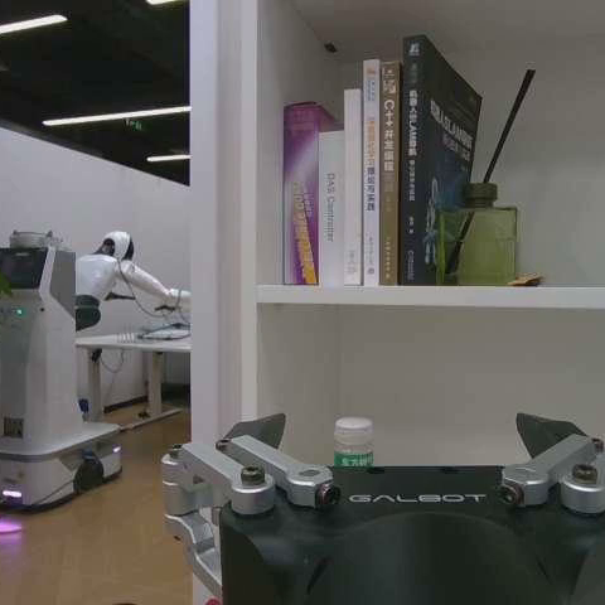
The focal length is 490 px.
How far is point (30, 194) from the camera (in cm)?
361.6
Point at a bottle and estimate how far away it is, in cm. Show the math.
Pixel: (353, 431)
Opposite edges: (334, 441), (372, 441)
Span in pixels = 372 - 334 = 38 px
Physical span ≈ 3.9 cm
Depth = focal length * physical span / span in pixels = 490 * 3.9 / 38 = 50.3 cm
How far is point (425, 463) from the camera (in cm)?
70.5
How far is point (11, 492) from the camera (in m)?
2.316
